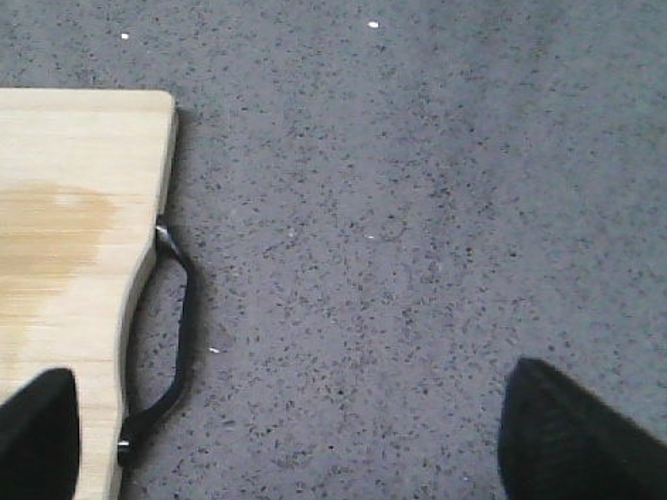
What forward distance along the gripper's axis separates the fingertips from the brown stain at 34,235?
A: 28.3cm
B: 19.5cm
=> B
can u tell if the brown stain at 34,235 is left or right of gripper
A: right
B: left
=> B
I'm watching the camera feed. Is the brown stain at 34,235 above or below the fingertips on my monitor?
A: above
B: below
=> A
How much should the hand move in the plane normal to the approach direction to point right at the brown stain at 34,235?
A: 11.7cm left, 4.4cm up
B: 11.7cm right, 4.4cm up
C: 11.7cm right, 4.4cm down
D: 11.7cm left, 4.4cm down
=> D
